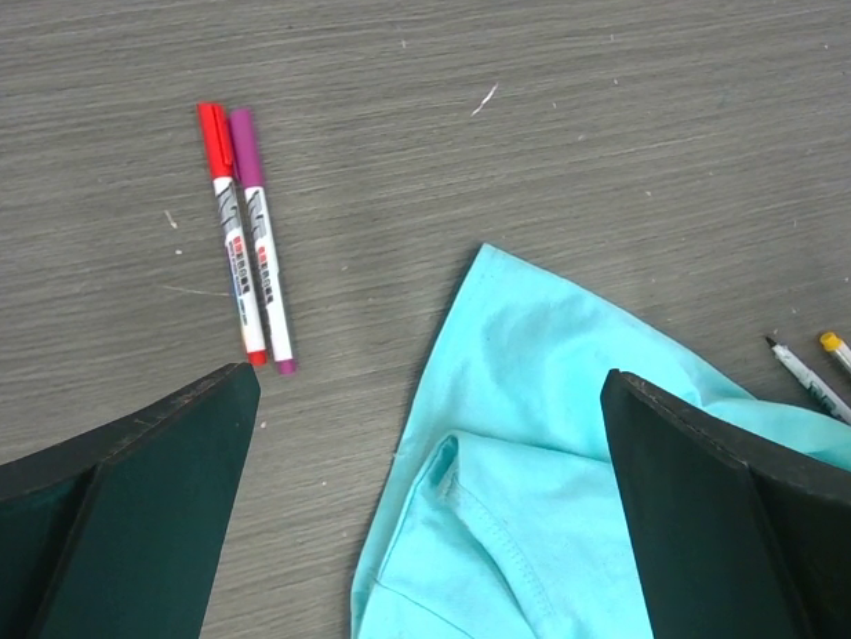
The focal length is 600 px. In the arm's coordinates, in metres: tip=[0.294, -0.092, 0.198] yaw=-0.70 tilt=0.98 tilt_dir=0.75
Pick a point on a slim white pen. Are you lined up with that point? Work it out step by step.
Slim white pen: at (824, 394)
Where the gripper would land if it went straight down: (370, 374)
Error right in the picture ≈ 0.280 m
Error up in the picture ≈ -0.013 m
Picture right, in the arm's axes = (cos(yaw), sin(yaw)) = (cos(-0.70), sin(-0.70)) = (0.765, -0.644)
Picture up, in the arm's axes = (-sin(yaw), cos(yaw)) = (0.644, 0.765)
Move = error right · picture right + error up · picture up = 0.280 · (0.765, -0.644) + (-0.013) · (0.644, 0.765) = (0.206, -0.190) m
New position = tip + move = (0.294, -0.092) + (0.206, -0.190) = (0.500, -0.282) m
Distance to move = √(0.206² + (-0.190)²) = 0.280 m
Lined up (within 0.02 m)? 0.280 ≥ 0.02, so no
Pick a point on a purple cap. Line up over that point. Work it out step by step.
Purple cap: at (243, 131)
Where the gripper would land if it went straight down: (370, 374)
Error right in the picture ≈ -0.070 m
Error up in the picture ≈ 0.127 m
Picture right, in the arm's axes = (cos(yaw), sin(yaw)) = (cos(-0.70), sin(-0.70)) = (0.765, -0.644)
Picture up, in the arm's axes = (-sin(yaw), cos(yaw)) = (0.644, 0.765)
Move = error right · picture right + error up · picture up = -0.070 · (0.765, -0.644) + 0.127 · (0.644, 0.765) = (0.028, 0.142) m
New position = tip + move = (0.294, -0.092) + (0.028, 0.142) = (0.322, 0.050) m
Distance to move = √(0.028² + 0.142²) = 0.145 m
Lined up to begin with (within 0.02 m)? 0.145 ≥ 0.02, so no
